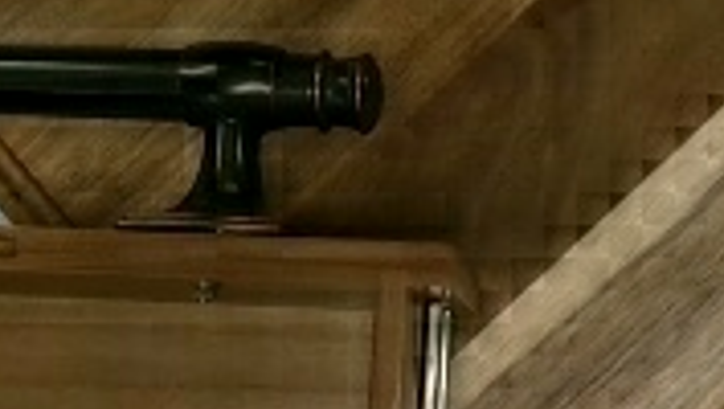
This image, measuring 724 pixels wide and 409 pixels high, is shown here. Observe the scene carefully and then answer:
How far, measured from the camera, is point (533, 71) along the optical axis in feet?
1.452

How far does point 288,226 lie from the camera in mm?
449

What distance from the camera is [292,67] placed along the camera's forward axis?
383 millimetres

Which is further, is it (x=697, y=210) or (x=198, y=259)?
(x=697, y=210)

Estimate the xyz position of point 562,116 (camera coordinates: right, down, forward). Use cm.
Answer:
(7.0, -3.1, 43.8)

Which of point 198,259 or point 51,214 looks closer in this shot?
point 198,259

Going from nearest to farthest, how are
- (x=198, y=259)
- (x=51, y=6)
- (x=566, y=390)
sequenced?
(x=198, y=259)
(x=566, y=390)
(x=51, y=6)

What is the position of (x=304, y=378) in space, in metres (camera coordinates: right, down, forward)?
(-0.018, 0.057, 0.421)

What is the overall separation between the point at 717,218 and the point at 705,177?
1.5cm

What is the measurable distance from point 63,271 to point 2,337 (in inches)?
3.47

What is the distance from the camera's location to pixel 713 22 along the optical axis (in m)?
0.434

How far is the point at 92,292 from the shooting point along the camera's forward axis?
43.0cm

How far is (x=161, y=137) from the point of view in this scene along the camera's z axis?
1.510 ft

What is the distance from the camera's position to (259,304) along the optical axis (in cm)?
42.6

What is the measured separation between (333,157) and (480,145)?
0.052 metres

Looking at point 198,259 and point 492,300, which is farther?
point 492,300

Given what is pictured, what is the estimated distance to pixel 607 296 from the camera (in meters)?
0.426

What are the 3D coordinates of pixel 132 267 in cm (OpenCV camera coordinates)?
(-6.1, 1.7, 35.4)

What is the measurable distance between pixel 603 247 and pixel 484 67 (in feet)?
0.252

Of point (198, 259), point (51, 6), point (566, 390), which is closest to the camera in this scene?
point (198, 259)

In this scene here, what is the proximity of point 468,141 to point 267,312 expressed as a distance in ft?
0.298

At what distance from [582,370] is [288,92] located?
0.138m

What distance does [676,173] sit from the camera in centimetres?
42.8
